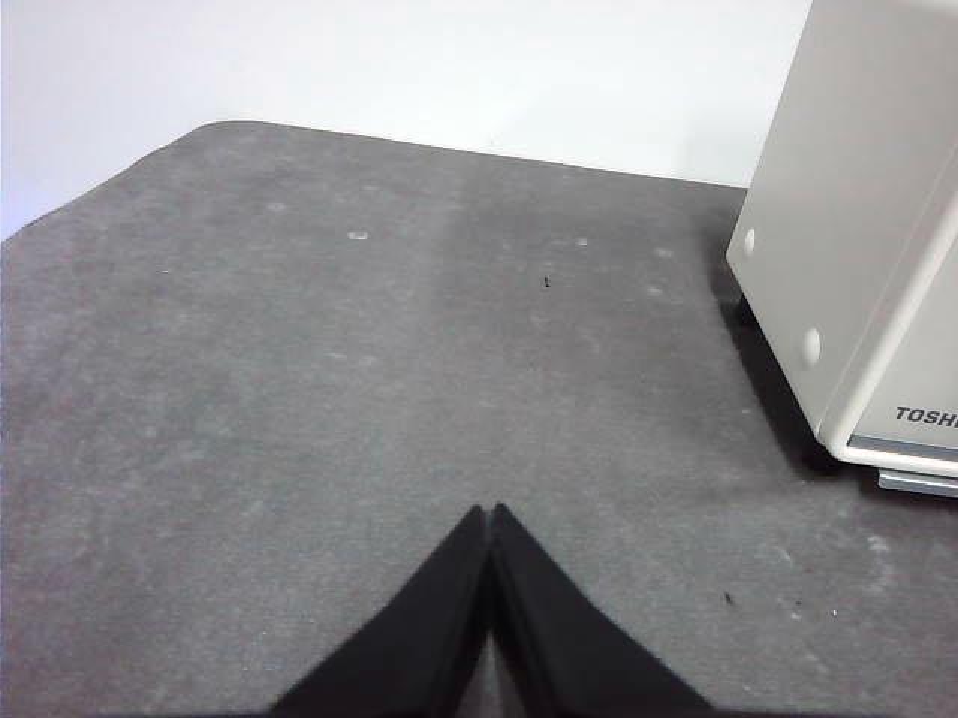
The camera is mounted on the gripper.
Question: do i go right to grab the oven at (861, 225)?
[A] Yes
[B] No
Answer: A

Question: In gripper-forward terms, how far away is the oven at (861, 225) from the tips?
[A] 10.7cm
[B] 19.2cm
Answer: B

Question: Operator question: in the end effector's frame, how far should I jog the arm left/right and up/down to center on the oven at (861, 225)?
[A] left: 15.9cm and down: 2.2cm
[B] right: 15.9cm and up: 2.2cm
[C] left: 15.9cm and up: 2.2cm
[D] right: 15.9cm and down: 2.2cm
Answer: B

